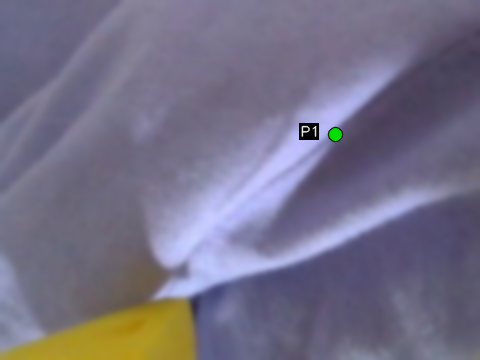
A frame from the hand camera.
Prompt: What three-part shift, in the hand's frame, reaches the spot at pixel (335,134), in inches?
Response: 0.1in right; 1.4in up; 0.1in forward

